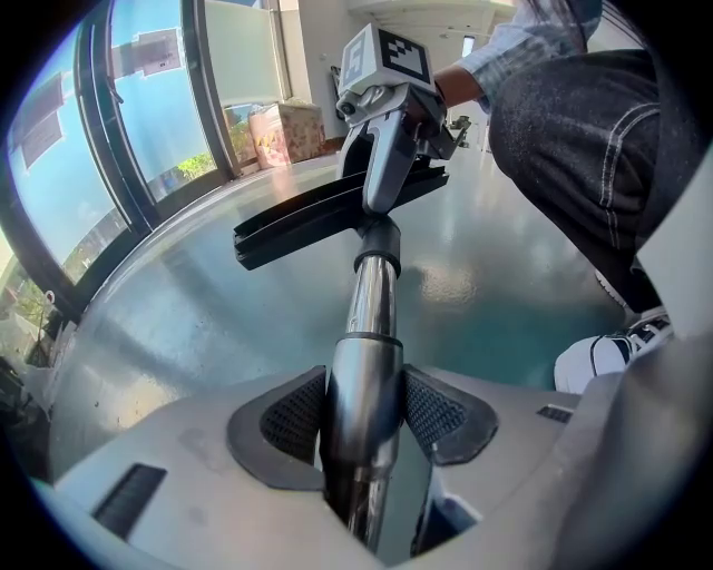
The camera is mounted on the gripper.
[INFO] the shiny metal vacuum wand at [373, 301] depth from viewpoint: 107 millimeters.
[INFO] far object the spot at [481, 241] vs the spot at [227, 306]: The spot at [481, 241].
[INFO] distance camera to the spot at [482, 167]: 737 millimeters.
